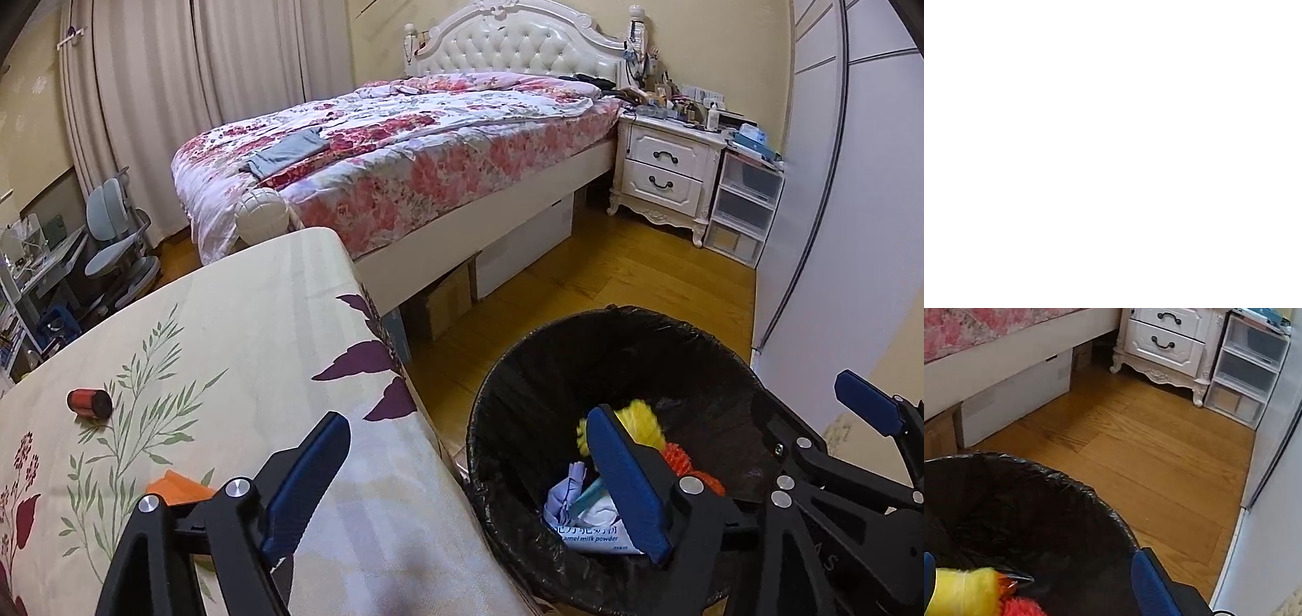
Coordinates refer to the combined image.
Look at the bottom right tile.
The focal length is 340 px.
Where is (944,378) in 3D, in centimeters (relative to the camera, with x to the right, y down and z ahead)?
(-45.7, -23.8, 83.1)

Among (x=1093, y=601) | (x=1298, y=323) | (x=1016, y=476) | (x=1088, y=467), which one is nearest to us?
(x=1093, y=601)

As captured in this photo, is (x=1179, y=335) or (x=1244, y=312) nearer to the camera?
(x=1244, y=312)

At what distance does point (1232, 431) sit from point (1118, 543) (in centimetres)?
148.4

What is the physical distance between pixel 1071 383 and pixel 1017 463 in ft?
4.624

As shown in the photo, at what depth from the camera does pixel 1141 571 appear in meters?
0.111

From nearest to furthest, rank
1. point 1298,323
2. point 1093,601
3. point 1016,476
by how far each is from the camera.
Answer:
point 1093,601, point 1016,476, point 1298,323

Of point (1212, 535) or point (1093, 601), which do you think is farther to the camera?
point (1212, 535)

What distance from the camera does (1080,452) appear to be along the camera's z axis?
1.246 m

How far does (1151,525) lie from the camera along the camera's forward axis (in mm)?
1043

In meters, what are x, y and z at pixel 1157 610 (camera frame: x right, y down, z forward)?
(0.015, 0.044, 0.095)

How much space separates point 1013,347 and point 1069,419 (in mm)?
435

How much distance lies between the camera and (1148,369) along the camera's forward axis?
1.736 metres

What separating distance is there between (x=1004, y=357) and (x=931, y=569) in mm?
1048

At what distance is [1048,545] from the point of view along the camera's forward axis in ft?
1.050

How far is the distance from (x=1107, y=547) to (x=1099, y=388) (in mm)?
1454

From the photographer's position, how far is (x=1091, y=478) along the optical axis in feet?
3.781

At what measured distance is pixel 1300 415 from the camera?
0.919m

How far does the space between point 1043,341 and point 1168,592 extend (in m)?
1.226

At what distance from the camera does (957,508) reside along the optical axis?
12.02 inches

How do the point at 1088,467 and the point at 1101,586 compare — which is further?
the point at 1088,467

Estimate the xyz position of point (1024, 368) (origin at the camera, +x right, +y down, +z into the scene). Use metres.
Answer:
(-0.309, -0.341, 1.160)

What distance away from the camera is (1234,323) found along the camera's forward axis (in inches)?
57.72
